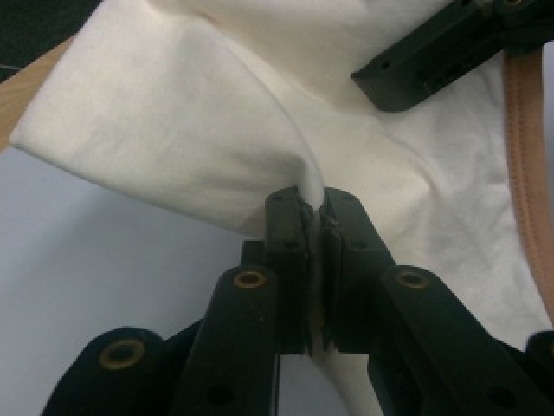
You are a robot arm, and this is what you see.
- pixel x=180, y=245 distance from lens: 0.262 m
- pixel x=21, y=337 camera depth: 0.233 m
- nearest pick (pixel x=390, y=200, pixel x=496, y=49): Pixel x=496, y=49
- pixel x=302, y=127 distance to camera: 0.121 m
